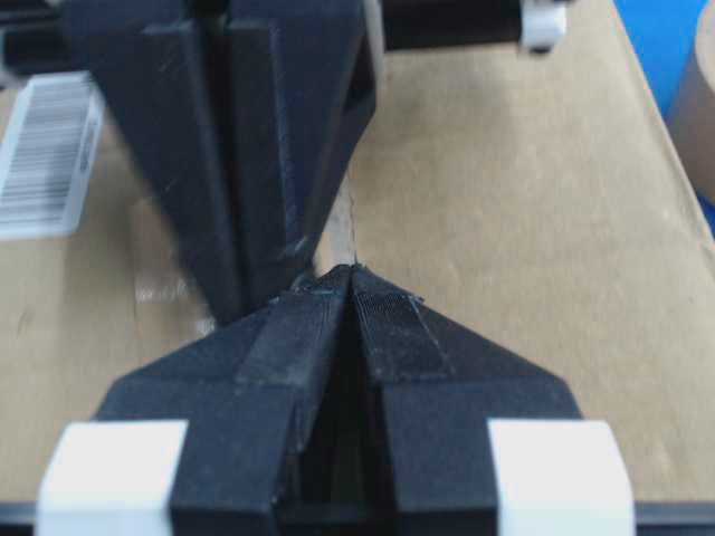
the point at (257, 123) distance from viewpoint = 110 mm
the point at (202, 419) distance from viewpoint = 70 mm
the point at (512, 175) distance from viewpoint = 174 mm
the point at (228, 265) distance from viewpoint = 116 mm
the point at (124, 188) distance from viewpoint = 187 mm
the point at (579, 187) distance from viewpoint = 171 mm
